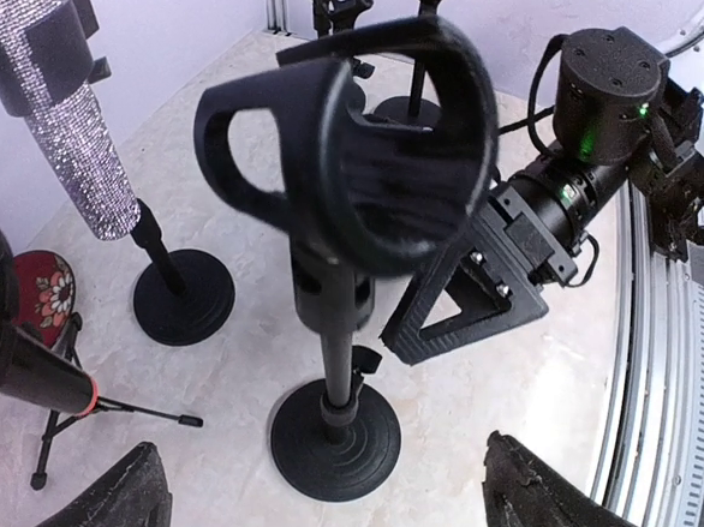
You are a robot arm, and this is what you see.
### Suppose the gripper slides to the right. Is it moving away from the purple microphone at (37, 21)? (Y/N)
Y

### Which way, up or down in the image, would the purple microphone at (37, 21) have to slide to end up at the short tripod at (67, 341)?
down

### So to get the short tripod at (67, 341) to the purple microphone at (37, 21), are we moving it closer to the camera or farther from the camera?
closer

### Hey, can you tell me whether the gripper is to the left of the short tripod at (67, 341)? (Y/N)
N

